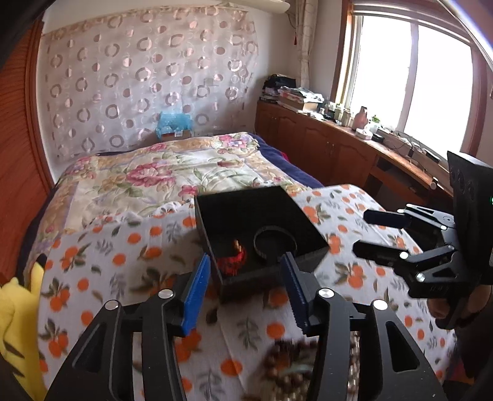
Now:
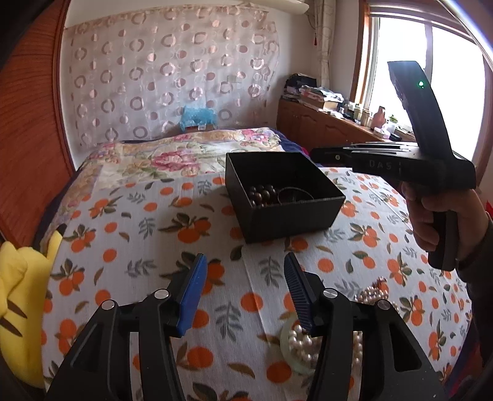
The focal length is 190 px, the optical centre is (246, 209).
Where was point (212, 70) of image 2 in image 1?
[188, 73]
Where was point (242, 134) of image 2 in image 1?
[219, 140]
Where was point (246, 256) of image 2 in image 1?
[223, 320]
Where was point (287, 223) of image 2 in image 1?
[264, 284]
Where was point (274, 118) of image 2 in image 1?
[252, 121]
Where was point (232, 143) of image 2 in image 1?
[209, 152]
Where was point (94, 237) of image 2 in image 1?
[69, 295]
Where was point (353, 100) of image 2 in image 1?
[333, 100]
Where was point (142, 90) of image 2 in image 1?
[118, 97]
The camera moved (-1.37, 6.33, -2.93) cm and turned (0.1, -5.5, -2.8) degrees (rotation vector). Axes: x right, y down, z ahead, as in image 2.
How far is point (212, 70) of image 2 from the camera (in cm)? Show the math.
In image 1: (188, 73)
Lens distortion: too large to triangulate
Estimated depth ≈ 153.8 cm
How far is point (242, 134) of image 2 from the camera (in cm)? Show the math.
In image 1: (219, 140)
Lens distortion: too large to triangulate
Estimated depth ≈ 135.3 cm
